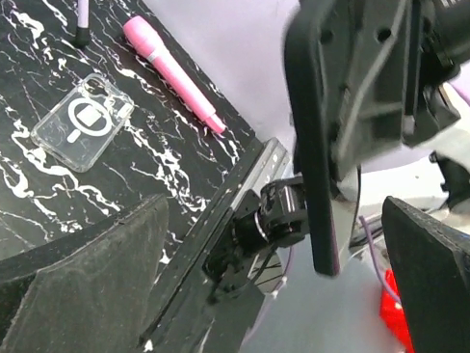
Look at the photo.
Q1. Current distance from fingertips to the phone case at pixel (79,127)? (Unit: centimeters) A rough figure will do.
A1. approximately 41 cm

